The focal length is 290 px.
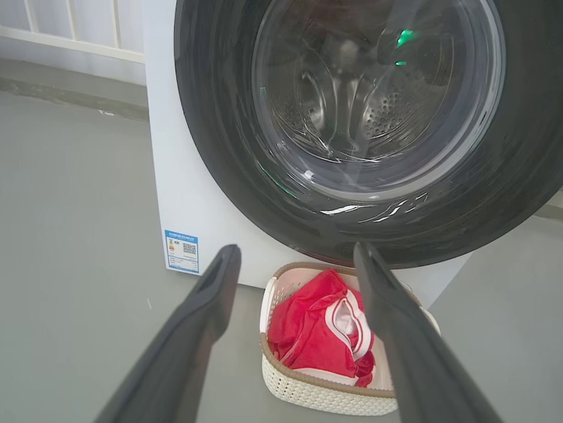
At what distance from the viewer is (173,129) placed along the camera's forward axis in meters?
0.457

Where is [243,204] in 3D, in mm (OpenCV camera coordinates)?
(-62, -11, 483)

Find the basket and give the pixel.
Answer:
(326, 396)

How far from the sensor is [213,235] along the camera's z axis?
22.70 inches

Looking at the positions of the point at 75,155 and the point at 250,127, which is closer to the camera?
the point at 250,127

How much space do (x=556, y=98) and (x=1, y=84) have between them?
162.5cm

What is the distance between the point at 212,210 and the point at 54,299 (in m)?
0.346

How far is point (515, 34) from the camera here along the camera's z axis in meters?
0.332

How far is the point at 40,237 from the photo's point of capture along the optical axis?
0.639 metres

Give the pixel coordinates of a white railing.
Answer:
[34, 32]

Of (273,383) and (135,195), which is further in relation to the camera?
(135,195)

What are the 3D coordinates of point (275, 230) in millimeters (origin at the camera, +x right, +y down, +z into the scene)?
(-9, 33, 494)

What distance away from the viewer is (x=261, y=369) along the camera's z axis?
1.709ft

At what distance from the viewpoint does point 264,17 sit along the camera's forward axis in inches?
14.58

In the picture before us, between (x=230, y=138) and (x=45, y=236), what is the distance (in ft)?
1.717

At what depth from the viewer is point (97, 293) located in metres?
0.570

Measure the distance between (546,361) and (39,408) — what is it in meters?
1.108

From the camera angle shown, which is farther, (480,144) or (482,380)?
(482,380)

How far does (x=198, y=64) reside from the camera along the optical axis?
0.361 meters
